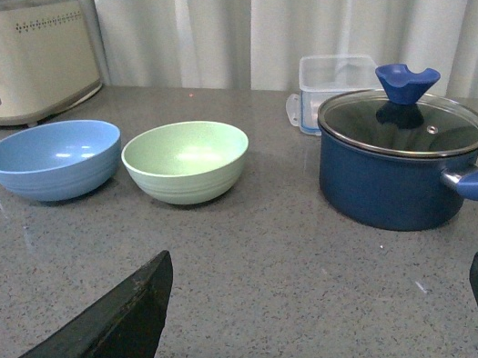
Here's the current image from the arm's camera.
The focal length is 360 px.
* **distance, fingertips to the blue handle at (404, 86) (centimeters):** 28
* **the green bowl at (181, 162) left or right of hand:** left
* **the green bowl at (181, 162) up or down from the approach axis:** down
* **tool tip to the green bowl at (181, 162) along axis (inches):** 12
